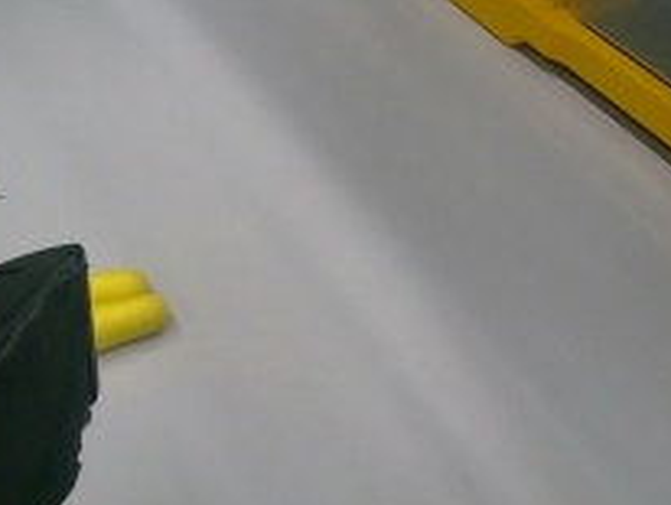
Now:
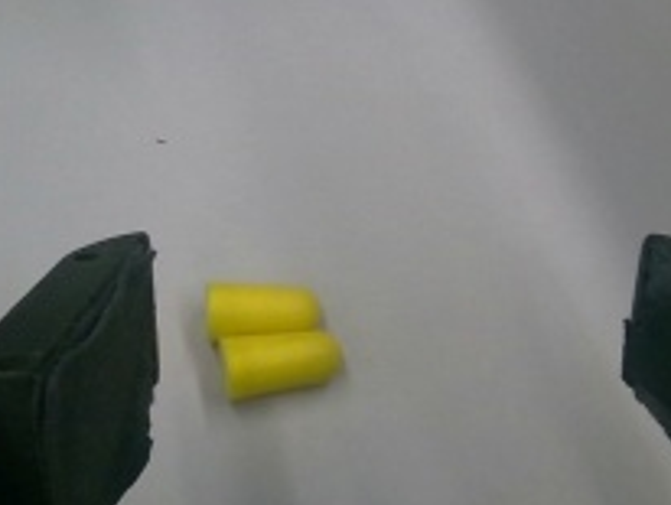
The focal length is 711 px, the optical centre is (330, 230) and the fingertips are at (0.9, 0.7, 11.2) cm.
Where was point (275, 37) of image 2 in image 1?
[80, 111]
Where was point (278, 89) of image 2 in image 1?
[90, 147]
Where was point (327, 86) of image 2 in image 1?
[129, 140]
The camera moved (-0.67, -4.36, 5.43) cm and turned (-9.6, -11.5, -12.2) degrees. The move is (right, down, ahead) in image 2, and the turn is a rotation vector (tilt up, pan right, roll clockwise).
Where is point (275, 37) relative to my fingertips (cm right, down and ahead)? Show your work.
Match in image 1: (80, 111)
Lens distortion: small
Without the rotation = (80, 111) rotated by (9.6, 11.5, 12.2) degrees = (266, -43)
Shift in y = -43 − 37 = -80 px
Pixels from centre = -43 − 230 = -273 px
Depth = (focal length × move down − pixels from centre × move ahead) / shift = (711 × (-4.36) − (-273) × 5.43) / (-80) = (-3099.96 − (-1482.39)) / (-80) = -1617.57 / (-80) = 20.2 cm
Right of the camera = (x − centre x) × depth / focal length = (275 − 330) × 20.2 / 711 = -1.6 cm
Down from the camera = (y − centre y) × depth / focal length = (37 − 230) × 20.2 / 711 = -5.5 cm
Offset = (right, down, depth) − fingertips = (-1.6, -5.5, 20.2) − (0.9, 0.7, 11.2) = (-2.5, -6.2, 9.0) cm
Would the fingertips close on that exact spot? no
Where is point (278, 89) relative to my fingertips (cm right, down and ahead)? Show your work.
Match in image 1: (90, 147)
Lens distortion: small
Without the rotation = (90, 147) rotated by (9.6, 11.5, 12.2) degrees = (269, -5)
Shift in y = -5 − 89 = -94 px
Pixels from centre = -5 − 230 = -235 px
Depth = (focal length × move down − pixels from centre × move ahead) / shift = (711 × (-4.36) − (-235) × 5.43) / (-94) = (-3099.96 − (-1276.05)) / (-94) = -1823.91 / (-94) = 19.4 cm
Right of the camera = (x − centre x) × depth / focal length = (278 − 330) × 19.4 / 711 = -1.4 cm
Down from the camera = (y − centre y) × depth / focal length = (89 − 230) × 19.4 / 711 = -3.8 cm
Offset = (right, down, depth) − fingertips = (-1.4, -3.8, 19.4) − (0.9, 0.7, 11.2) = (-2.3, -4.5, 8.2) cm
Would the fingertips close on that exact spot? no
